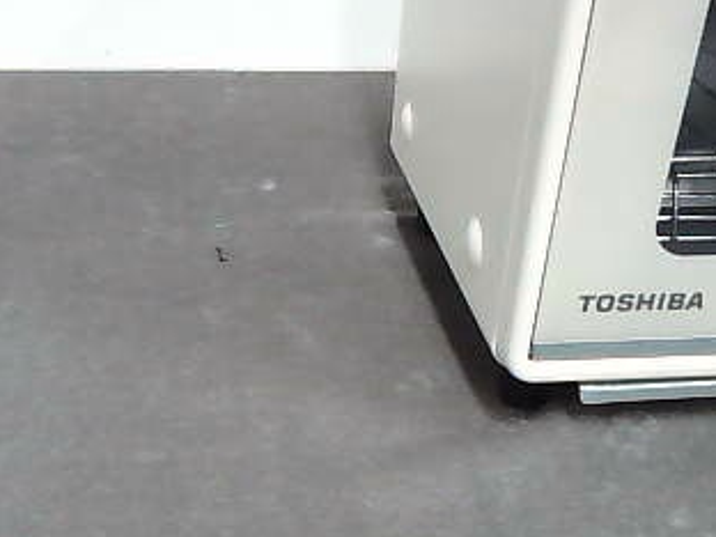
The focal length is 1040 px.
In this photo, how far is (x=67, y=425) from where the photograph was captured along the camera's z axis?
0.350 meters

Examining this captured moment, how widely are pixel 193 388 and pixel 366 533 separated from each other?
3.83 inches

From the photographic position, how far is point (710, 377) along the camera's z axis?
1.176 ft

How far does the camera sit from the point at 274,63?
0.731 m

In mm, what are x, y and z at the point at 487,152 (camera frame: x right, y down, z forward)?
(43, -38, 356)

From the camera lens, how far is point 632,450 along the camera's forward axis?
0.356 meters

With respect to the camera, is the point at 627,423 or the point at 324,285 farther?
the point at 324,285

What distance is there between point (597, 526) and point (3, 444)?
0.194m

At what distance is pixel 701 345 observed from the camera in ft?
1.148

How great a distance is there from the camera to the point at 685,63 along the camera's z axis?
300mm

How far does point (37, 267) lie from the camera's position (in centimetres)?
45.5

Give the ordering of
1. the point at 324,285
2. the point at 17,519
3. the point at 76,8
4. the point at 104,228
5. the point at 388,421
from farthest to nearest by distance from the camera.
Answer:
1. the point at 76,8
2. the point at 104,228
3. the point at 324,285
4. the point at 388,421
5. the point at 17,519

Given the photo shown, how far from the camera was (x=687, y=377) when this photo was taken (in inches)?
14.04

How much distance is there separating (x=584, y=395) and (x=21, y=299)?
0.230 meters

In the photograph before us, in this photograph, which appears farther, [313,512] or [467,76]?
[467,76]

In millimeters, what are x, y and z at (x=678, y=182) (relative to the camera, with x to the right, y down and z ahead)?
(94, -25, 319)

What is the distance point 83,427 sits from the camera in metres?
0.349

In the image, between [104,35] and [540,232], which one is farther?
[104,35]

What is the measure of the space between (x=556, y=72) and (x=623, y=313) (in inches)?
3.40

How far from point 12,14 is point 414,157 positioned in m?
0.350

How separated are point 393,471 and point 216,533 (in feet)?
0.211

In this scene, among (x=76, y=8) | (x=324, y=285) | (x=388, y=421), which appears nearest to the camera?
(x=388, y=421)

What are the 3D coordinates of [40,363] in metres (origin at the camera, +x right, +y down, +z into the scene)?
(-0.119, 0.035, 0.384)
